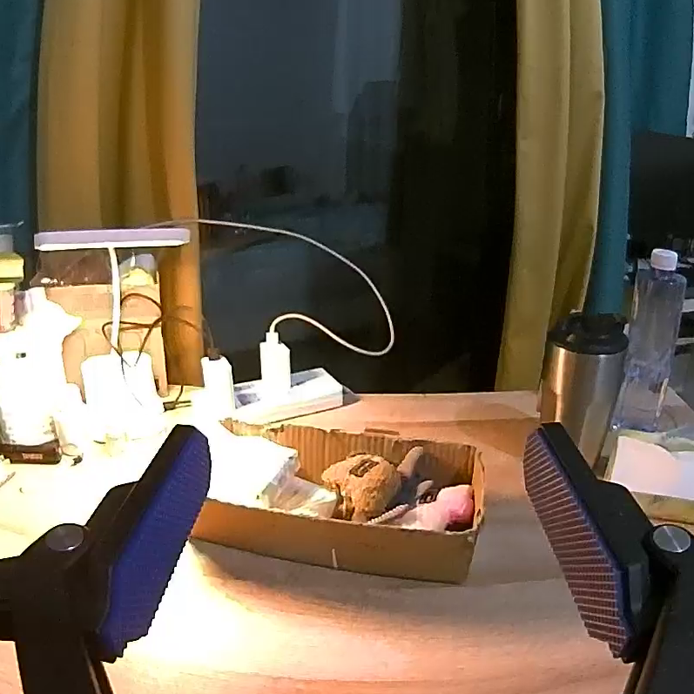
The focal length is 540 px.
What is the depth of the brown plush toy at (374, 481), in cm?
48.0
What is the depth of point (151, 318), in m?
0.654
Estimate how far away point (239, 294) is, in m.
1.003
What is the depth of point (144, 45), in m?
0.680
